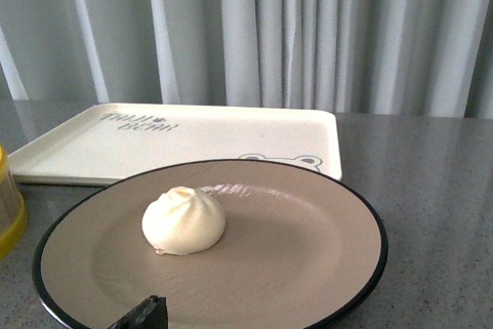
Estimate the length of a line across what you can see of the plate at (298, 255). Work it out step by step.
Real size ~ 21.1 cm
Opposite edges: (34, 280), (386, 239)
Size in pixels = sqrt((386 - 34)**2 + (280 - 239)**2) = 354 px
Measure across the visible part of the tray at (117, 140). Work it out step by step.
Real size ~ 39.6 cm
Opposite edges: (22, 146), (338, 138)
Size in pixels = sqrt((338 - 22)**2 + (146 - 138)**2) = 316 px
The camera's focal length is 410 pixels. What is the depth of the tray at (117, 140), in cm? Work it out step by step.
Depth = focal length * real size / size in pixels = 410 * 39.6 / 316 = 51.4 cm
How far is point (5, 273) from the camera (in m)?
0.308
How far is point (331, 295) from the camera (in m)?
0.227
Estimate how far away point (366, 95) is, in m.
0.704
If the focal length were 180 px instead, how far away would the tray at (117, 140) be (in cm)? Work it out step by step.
Depth = focal length * real size / size in pixels = 180 * 39.6 / 316 = 22.6 cm
